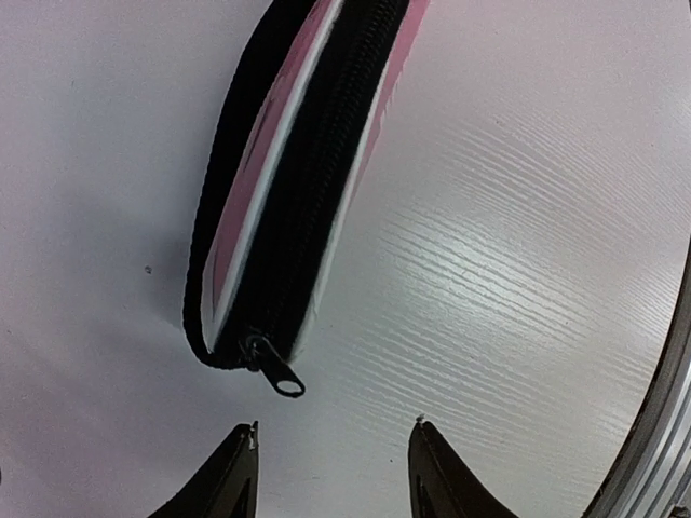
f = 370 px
The range from the camera to the surface at 620,475 is 17.9 cm.
A string stretched from the surface at 485,420 to the surface at 44,298 would measure 27.1 cm.
Looking through the camera, the surface at 423,130 is about 18.8 cm away.
From the lens, the surface at 422,190 is about 18.6 cm away.
